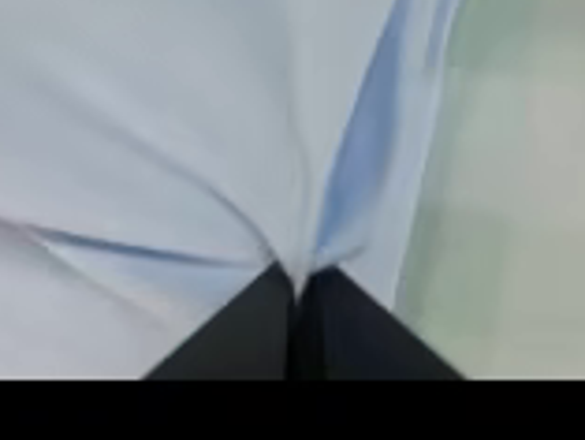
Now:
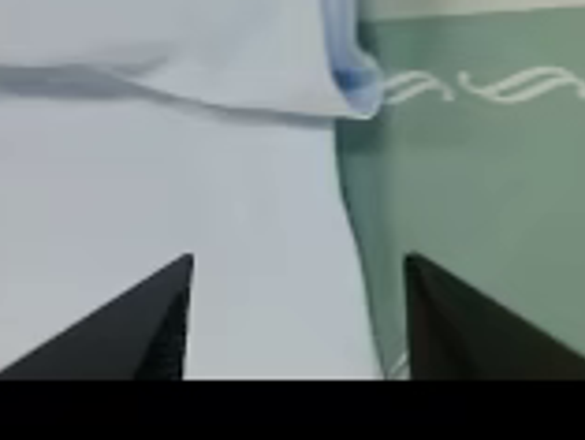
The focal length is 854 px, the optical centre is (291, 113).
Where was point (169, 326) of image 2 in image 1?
on the gripper
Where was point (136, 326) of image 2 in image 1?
on the gripper
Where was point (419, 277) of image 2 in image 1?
on the gripper
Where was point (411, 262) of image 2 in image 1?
on the gripper
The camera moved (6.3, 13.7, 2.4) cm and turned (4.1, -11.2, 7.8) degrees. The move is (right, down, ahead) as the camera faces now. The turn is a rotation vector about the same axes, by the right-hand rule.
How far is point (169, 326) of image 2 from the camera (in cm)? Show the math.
Same point in image 1: it moves with the camera, so can't triangulate
Estimated depth ≈ 16.8 cm
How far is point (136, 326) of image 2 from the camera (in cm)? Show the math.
Same point in image 1: it moves with the camera, so can't triangulate
Estimated depth ≈ 15.0 cm
